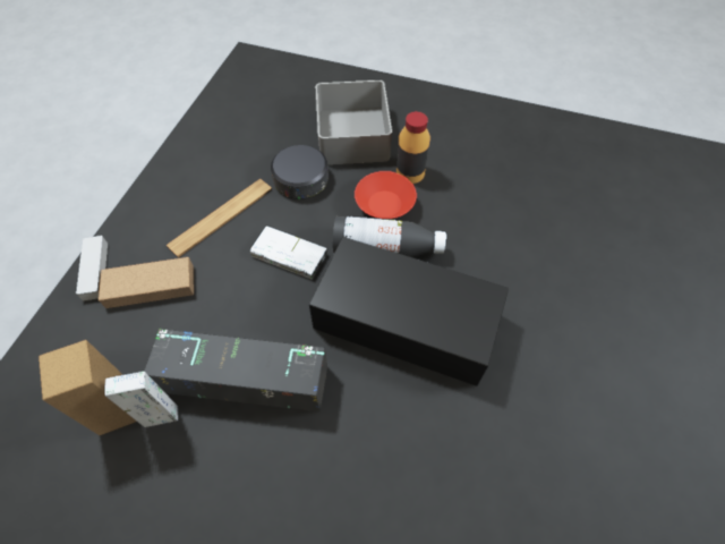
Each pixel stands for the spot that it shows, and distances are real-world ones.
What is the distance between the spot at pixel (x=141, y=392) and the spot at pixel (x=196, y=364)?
7 centimetres
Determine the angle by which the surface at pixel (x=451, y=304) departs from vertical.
90 deg
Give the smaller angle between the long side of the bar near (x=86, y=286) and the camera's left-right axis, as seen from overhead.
79 deg
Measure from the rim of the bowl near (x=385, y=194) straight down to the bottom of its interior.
2 centimetres
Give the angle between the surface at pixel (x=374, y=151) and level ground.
90 deg
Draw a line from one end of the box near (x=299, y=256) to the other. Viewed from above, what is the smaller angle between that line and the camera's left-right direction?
24 deg
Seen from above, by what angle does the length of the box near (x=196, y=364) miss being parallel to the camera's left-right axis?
7 deg
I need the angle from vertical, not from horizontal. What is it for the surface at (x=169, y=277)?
90 deg
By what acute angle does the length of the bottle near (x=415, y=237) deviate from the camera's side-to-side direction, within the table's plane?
5 deg
